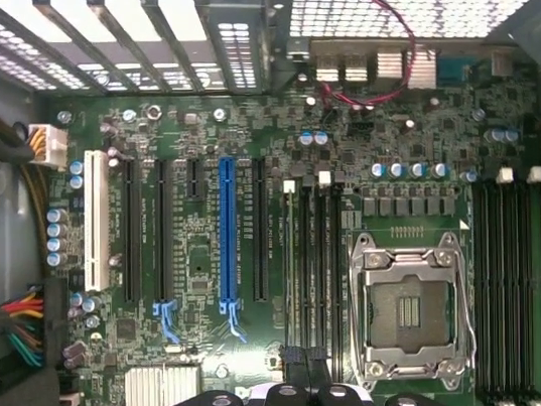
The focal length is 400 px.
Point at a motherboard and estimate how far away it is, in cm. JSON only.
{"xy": [266, 259], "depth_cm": 25.6}
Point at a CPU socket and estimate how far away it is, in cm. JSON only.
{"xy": [409, 313], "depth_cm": 25.7}
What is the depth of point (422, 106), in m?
0.263
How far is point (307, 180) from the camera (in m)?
0.240
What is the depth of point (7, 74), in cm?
21.6
